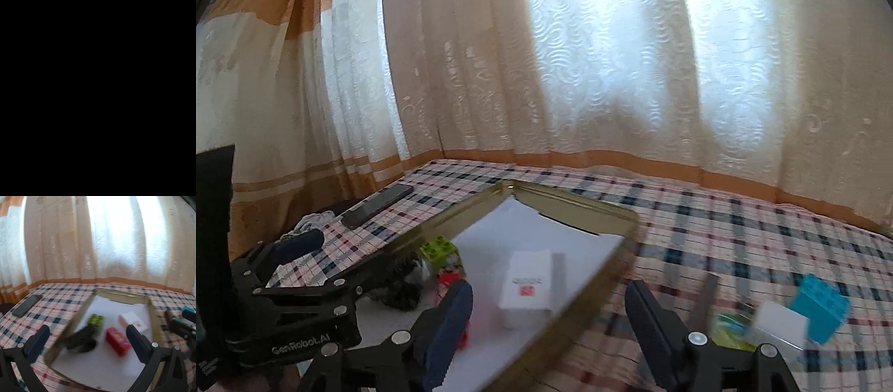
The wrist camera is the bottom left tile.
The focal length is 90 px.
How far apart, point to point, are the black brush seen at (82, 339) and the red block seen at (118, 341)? 6.8 cm
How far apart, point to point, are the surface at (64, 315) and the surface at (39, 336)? 20.8 cm
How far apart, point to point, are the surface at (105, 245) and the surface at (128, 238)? 11.9 cm
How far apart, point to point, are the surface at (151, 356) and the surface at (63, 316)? 26.1 cm
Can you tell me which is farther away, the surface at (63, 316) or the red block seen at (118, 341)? The surface at (63, 316)
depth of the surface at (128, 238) 37.7 cm
